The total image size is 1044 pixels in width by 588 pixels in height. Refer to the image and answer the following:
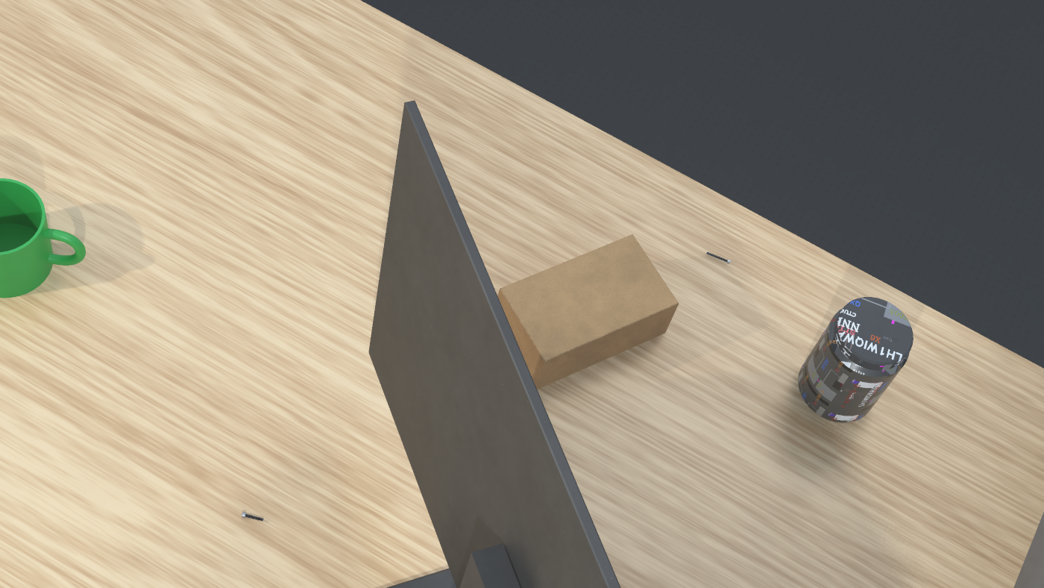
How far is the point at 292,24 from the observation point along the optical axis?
1.757 m

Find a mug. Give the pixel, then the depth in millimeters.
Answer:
(36, 253), 1501 millimeters

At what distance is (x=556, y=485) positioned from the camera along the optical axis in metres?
1.027

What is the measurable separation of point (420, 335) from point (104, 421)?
1.269ft

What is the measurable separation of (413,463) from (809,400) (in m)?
0.431

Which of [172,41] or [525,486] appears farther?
[172,41]

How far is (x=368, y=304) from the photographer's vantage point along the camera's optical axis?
5.215 ft

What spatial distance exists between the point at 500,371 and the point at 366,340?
50.5cm

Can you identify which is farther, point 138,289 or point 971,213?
point 971,213

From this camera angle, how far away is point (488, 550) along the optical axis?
1175mm

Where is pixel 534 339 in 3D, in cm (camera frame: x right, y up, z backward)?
(1.2, -4.4, -152.6)

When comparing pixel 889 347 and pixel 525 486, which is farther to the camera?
pixel 889 347

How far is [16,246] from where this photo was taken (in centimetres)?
155.9

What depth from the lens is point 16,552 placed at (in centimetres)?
140.7

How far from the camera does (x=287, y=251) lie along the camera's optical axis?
1.607 meters

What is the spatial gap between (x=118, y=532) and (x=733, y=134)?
165.5cm

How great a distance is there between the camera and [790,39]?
2.962 meters

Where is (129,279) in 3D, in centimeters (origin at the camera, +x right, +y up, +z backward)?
(-38.6, 1.4, -156.4)
